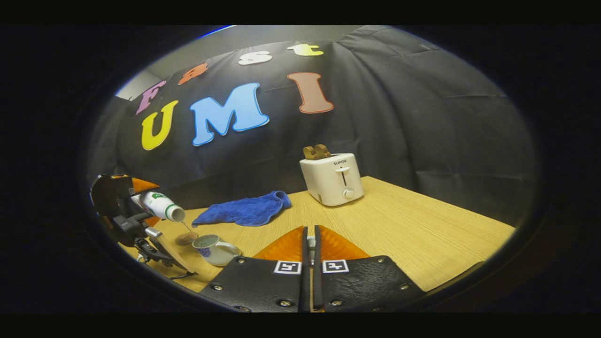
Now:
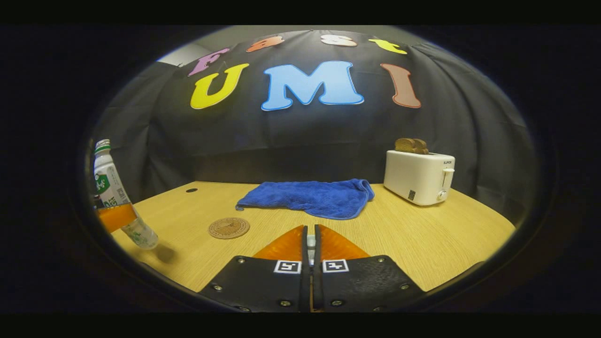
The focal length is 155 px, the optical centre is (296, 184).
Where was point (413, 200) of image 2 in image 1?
[322, 202]
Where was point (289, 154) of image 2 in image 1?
[223, 178]
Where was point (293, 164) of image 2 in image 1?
[228, 186]
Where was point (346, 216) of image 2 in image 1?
[259, 223]
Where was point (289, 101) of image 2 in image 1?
[211, 134]
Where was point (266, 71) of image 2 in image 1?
[192, 107]
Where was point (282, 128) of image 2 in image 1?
[212, 158]
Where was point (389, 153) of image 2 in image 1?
[300, 163]
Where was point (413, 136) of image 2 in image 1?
[330, 138]
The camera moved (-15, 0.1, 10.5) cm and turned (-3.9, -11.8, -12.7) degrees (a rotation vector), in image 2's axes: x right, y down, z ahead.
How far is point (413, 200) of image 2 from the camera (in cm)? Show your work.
Same point in image 1: (322, 202)
Lens distortion: too large to triangulate
Depth ≈ 32.0 cm
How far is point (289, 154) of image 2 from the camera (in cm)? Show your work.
Same point in image 1: (223, 178)
Lens distortion: too large to triangulate
Depth ≈ 58.8 cm
